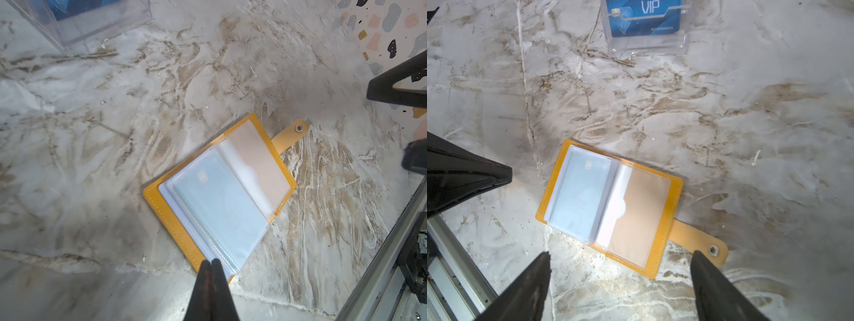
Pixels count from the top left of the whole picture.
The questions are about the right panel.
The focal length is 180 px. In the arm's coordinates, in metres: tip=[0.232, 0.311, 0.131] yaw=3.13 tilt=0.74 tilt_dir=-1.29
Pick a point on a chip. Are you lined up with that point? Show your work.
Chip: pixel (588, 165)
Going straight down, the gripper lands at: (643, 232)
Gap right in the picture ≈ -0.063 m
Gap up in the picture ≈ 0.070 m
Picture right, in the arm's axes = (cos(yaw), sin(yaw)) = (cos(3.13), sin(3.13)) = (-1.000, 0.012)
Picture up, in the arm's axes = (-sin(yaw), cos(yaw)) = (-0.012, -1.000)
Move = gap right × picture right + gap up × picture up = -0.063 × (-1.000, 0.012) + 0.070 × (-0.012, -1.000) = (0.062, -0.071) m
Target = tip + move = (0.232, 0.311) + (0.062, -0.071) = (0.294, 0.240) m
Length of the move = √(0.062² + (-0.071)²) = 0.094 m
Lined up (within 0.02 m)? 0.094 ≥ 0.02, so no
